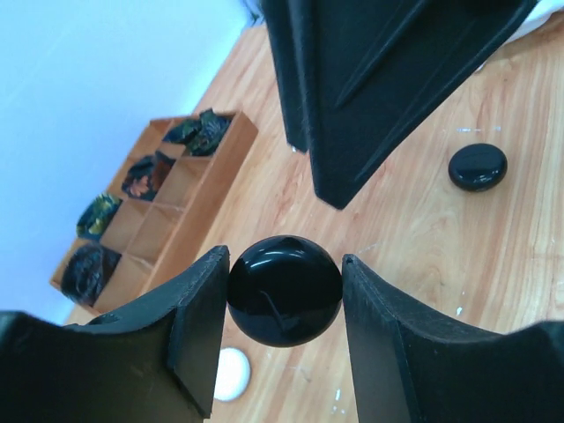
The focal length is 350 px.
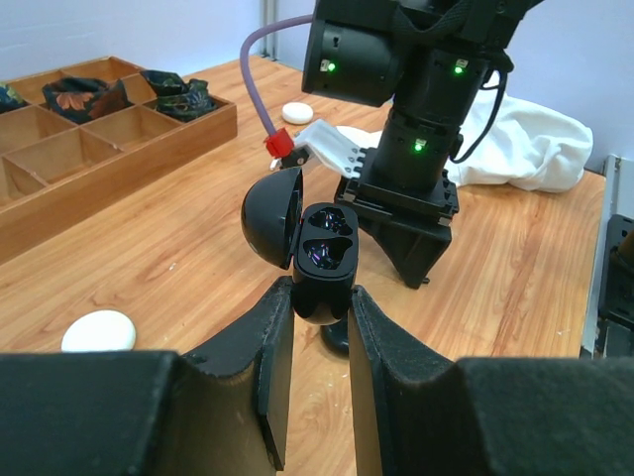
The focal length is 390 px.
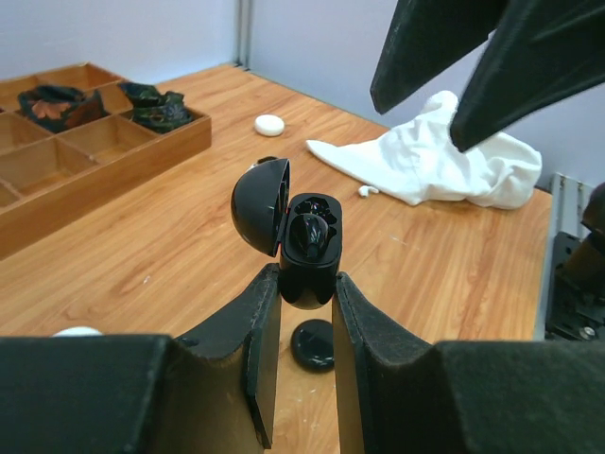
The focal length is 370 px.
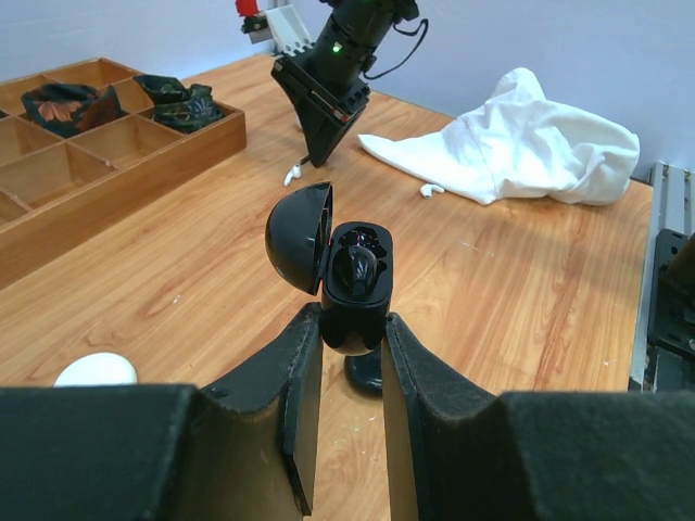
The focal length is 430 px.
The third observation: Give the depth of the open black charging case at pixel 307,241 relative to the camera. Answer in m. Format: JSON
{"estimate_m": 0.116}
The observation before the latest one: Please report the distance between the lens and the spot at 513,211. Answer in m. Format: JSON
{"estimate_m": 0.558}
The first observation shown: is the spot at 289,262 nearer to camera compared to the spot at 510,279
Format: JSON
{"estimate": true}
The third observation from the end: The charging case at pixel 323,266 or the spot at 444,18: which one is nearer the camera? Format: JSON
{"estimate": "charging case at pixel 323,266"}
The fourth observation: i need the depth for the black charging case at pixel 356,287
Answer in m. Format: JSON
{"estimate_m": 0.115}
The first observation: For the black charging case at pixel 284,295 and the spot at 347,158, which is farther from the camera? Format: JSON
{"estimate": "black charging case at pixel 284,295"}
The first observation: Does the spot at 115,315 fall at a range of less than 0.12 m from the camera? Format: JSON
{"estimate": true}
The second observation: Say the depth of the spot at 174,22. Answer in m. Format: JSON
{"estimate_m": 0.684}
